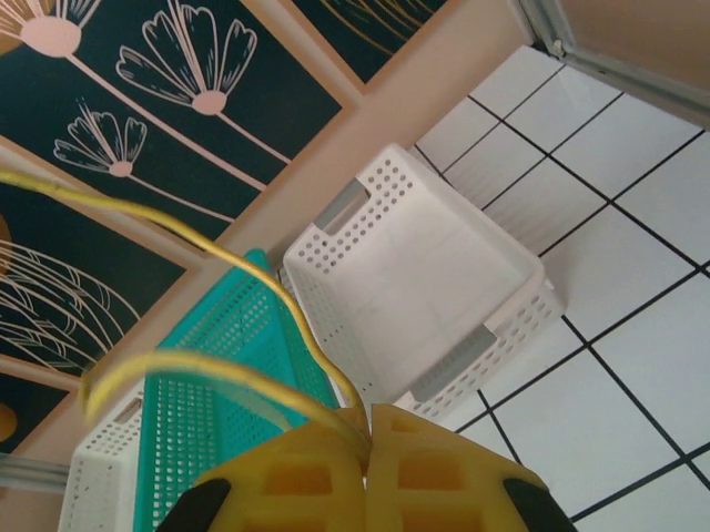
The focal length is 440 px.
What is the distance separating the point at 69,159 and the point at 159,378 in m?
0.318

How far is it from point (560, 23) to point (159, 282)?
27.09 inches

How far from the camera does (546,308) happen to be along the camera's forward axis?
1.192ft

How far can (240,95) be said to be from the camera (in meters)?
0.561

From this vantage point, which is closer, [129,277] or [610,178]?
[610,178]

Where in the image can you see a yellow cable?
(227,257)

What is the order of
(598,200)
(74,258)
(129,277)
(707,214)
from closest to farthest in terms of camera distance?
(707,214) < (598,200) < (74,258) < (129,277)

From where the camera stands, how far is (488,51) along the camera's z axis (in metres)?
0.613

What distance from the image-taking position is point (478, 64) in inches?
24.41

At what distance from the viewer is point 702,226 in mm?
344

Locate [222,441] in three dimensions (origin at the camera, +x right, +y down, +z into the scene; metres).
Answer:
(-0.183, 0.237, 0.604)

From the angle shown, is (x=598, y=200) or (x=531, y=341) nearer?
(x=531, y=341)

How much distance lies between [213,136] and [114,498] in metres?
0.610

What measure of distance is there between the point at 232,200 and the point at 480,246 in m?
0.369

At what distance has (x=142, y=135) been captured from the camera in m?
0.558

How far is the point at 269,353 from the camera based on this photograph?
0.634 meters

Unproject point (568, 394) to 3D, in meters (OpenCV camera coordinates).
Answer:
(0.172, 0.099, 0.351)

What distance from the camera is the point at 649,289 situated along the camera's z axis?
0.347 metres
